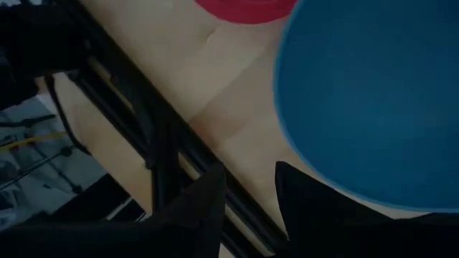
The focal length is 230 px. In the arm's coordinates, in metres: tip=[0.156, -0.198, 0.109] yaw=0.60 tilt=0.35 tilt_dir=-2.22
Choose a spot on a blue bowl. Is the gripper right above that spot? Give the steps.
Blue bowl: pixel (367, 85)
Going straight down, the gripper lands at: (286, 95)
Error right in the picture ≈ 0.060 m
Error up in the picture ≈ 0.019 m
Picture right, in the arm's axes = (cos(yaw), sin(yaw)) = (cos(0.60), sin(0.60)) = (0.825, 0.565)
Picture up, in the arm's axes = (-sin(yaw), cos(yaw)) = (-0.565, 0.825)
Move = error right × picture right + error up × picture up = 0.060 × (0.825, 0.565) + 0.019 × (-0.565, 0.825) = (0.039, 0.050) m
Goal = tip + move = (0.156, -0.198) + (0.039, 0.050) = (0.195, -0.148) m
Distance to move = √(0.039² + 0.050²) = 0.063 m
Lined up (within 0.02 m)? 0.063 ≥ 0.02, so no
